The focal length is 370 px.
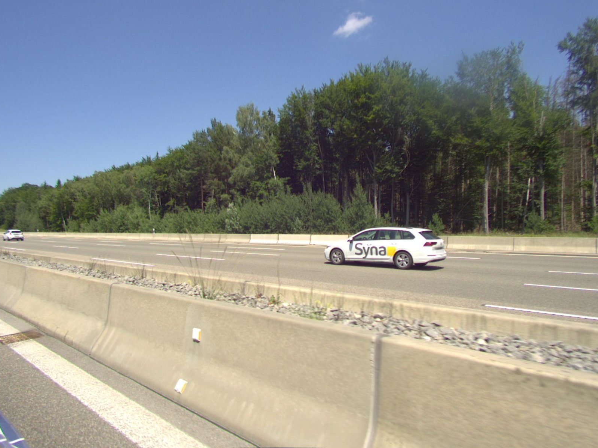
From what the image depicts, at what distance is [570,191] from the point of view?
56755mm

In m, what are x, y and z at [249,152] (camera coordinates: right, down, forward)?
(-8.90, -12.57, 66.61)

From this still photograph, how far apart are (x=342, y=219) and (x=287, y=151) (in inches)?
827

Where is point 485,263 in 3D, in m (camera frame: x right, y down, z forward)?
(5.57, 1.15, 11.45)

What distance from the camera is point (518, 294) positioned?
824 cm

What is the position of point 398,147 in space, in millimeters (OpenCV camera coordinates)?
(15925, -12037, 60875)

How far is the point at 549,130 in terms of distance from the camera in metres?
43.7

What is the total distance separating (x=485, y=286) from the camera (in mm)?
9593

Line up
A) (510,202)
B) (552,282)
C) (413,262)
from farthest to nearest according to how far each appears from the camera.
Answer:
(510,202) → (413,262) → (552,282)

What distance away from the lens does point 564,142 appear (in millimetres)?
53177

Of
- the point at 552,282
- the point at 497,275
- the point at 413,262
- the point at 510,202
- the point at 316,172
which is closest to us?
the point at 552,282

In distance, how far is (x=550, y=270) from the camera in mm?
12768

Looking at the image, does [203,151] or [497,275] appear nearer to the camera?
[497,275]

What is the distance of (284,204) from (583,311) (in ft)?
165

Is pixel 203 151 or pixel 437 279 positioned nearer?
pixel 437 279

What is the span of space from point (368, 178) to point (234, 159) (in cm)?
2443

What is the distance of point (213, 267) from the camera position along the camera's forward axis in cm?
1428

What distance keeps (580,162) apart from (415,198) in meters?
23.4

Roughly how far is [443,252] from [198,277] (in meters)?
7.79

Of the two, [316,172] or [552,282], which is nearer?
[552,282]

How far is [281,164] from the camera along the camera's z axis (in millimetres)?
70033

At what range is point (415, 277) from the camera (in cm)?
1120

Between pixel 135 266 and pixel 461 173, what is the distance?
53.4 meters
